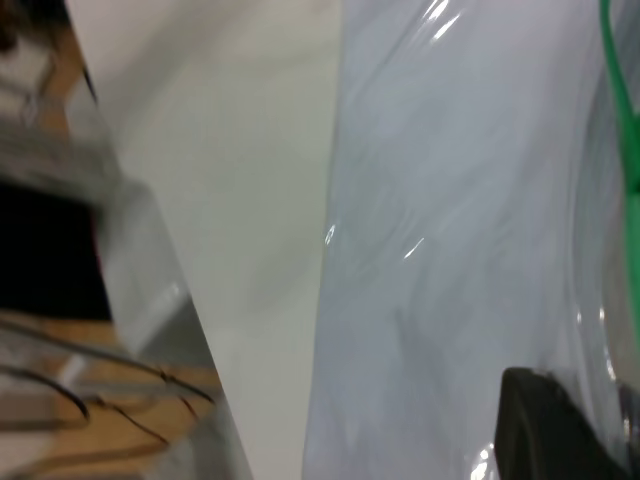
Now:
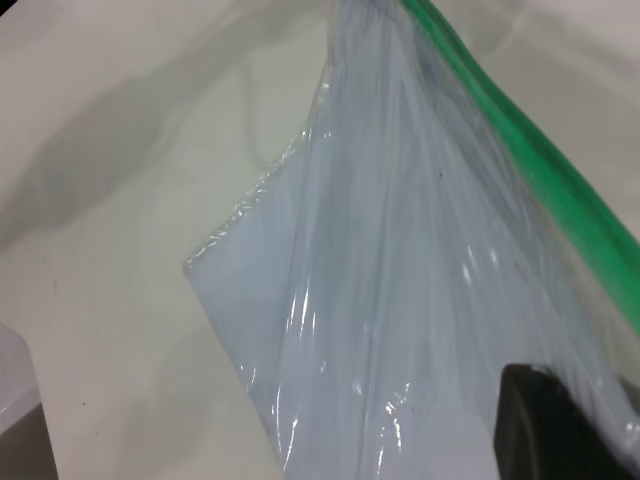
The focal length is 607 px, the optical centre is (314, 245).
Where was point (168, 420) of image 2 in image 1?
[287, 230]
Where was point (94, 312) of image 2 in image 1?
[207, 138]
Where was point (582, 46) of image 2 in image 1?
out of view
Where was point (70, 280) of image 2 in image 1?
[182, 112]
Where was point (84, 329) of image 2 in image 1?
[200, 157]
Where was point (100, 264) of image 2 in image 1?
[207, 89]
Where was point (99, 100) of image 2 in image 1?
out of view
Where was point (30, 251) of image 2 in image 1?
[144, 92]
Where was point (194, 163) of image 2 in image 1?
out of view
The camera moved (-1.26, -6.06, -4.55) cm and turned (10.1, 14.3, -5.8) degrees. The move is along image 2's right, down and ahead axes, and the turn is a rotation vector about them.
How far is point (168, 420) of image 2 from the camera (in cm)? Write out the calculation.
In image 1: (287, 230)
Lens distortion: small
Corrected for the turn = (287, 230) rotated by (-10.1, -14.3, 5.8) degrees = (125, 329)
Shift in y = 329 - 420 = -91 px
Pixels from centre = 329 - 245 = 84 px
Depth = (focal length × move down - pixels from centre × move ahead) / shift = (607 × (-6.06) - 84 × (-4.55)) / (-91) = (-3678.42 - (-382.2)) / (-91) = -3296.22 / (-91) = 36.2 cm
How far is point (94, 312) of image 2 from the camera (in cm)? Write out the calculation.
In image 1: (207, 138)
Lens distortion: small
Corrected for the turn = (207, 138) rotated by (-10.1, -14.3, 5.8) degrees = (50, 224)
Shift in y = 224 - 312 = -88 px
Pixels from centre = 224 - 245 = -21 px
Depth = (focal length × move down - pixels from centre × move ahead) / shift = (607 × (-6.06) - (-21) × (-4.55)) / (-88) = (-3678.42 - 95.55) / (-88) = -3773.97 / (-88) = 42.9 cm
